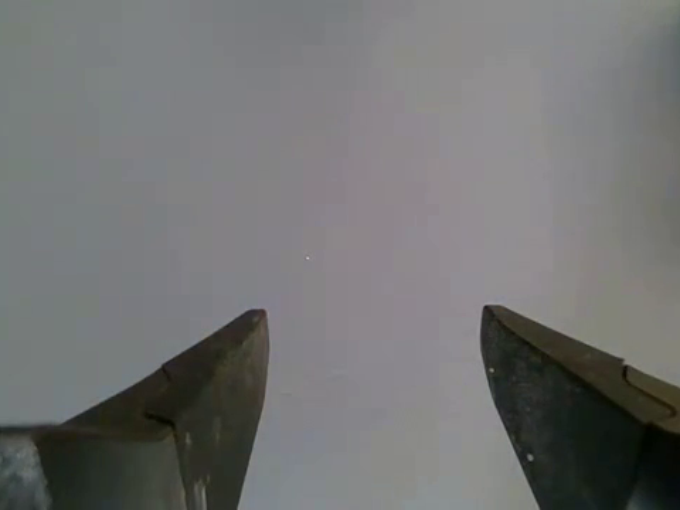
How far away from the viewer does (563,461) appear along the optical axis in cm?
7.5

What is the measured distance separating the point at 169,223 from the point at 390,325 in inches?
4.60

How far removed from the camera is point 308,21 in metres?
0.25

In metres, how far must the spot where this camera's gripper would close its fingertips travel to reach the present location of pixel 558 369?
0.04

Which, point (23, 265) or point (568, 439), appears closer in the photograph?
point (568, 439)

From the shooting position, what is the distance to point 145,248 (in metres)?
0.21

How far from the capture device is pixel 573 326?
242 mm

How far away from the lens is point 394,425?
0.21 m

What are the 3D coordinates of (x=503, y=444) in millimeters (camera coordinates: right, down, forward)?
(79, 91, 223)

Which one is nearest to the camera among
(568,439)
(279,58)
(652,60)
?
(568,439)

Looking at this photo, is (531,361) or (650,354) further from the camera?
(650,354)

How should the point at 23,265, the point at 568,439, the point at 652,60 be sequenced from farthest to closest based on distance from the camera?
the point at 652,60
the point at 23,265
the point at 568,439

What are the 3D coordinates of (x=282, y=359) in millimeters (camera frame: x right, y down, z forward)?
(-27, 48, 213)

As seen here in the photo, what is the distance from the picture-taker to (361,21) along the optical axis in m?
0.26

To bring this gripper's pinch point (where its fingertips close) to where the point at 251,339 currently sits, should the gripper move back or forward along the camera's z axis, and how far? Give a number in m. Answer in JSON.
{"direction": "back", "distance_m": 0.021}

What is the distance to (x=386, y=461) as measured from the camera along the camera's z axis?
21.1 centimetres

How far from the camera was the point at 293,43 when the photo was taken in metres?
0.25

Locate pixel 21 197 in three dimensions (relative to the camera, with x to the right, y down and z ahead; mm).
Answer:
(-147, -27, 206)

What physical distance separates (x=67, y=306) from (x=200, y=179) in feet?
0.27

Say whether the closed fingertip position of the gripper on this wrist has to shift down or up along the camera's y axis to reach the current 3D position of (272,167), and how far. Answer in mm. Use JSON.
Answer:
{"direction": "up", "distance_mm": 62}

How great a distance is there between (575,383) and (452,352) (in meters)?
0.16

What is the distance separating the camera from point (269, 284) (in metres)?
0.22

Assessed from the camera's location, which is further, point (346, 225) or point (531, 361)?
point (346, 225)

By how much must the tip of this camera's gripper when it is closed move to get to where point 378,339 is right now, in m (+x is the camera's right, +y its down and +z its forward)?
(0.012, 0.022, 0.113)

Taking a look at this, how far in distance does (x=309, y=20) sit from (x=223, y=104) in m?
0.07

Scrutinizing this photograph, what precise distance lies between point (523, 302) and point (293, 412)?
0.13 metres

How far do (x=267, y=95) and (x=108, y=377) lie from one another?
0.16 metres
